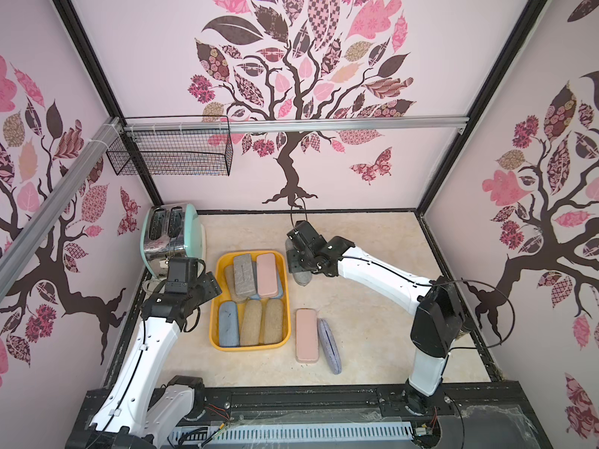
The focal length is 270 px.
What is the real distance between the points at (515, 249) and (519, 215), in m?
0.099
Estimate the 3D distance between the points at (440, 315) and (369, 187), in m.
0.821
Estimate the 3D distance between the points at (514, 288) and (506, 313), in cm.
9.2
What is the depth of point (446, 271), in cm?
109.6
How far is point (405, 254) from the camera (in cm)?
108.7
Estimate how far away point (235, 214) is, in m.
1.239
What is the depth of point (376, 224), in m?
1.190
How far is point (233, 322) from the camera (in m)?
0.875
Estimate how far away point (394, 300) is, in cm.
53.2
